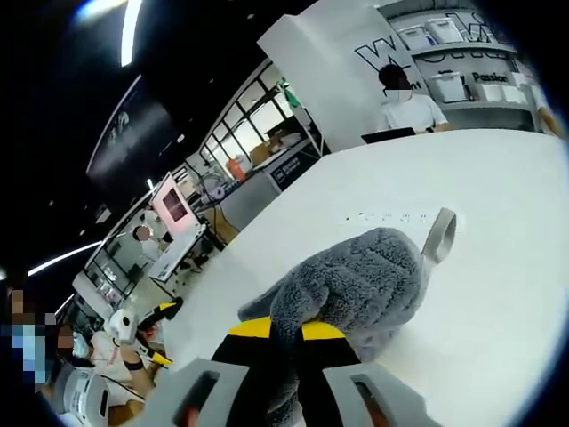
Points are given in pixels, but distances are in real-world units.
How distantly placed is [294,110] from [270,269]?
88.64 inches

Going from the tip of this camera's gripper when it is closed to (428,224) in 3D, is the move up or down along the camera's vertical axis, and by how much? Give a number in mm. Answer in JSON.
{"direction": "up", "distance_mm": 63}

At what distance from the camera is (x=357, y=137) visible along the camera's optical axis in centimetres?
211.9

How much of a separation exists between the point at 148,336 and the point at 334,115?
2714mm

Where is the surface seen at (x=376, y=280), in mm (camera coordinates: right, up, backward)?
(46, -27, -85)

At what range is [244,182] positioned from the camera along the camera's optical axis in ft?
6.637

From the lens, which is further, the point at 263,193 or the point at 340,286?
the point at 263,193

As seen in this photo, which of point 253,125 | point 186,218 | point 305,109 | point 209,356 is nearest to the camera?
point 209,356

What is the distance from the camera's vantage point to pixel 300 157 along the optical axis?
2.381 meters

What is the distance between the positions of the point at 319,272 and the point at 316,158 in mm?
2658

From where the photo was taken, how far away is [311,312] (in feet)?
0.297

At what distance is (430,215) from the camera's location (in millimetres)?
280

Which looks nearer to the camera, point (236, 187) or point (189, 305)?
point (189, 305)

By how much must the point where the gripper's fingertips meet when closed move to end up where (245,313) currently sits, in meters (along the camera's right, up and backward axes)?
(-0.080, -0.089, -0.161)

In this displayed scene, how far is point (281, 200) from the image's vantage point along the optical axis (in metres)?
0.811

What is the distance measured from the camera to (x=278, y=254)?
0.483 meters

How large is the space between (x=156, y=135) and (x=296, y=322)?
695mm

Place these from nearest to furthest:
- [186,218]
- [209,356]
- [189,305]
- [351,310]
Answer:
[351,310], [209,356], [189,305], [186,218]

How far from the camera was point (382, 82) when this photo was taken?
0.901 metres

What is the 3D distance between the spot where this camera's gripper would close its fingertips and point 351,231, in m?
0.297

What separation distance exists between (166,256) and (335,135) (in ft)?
8.027

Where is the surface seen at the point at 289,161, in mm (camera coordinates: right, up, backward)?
(39, 861, -2299)

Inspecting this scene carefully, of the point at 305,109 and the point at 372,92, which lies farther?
the point at 305,109

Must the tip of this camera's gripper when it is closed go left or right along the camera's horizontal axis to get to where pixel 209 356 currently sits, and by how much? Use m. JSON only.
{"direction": "left", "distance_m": 0.179}

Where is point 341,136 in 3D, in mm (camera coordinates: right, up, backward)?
(755, 1252, -2251)

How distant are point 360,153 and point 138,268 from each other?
668.3 centimetres

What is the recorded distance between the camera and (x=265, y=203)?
2.184 m
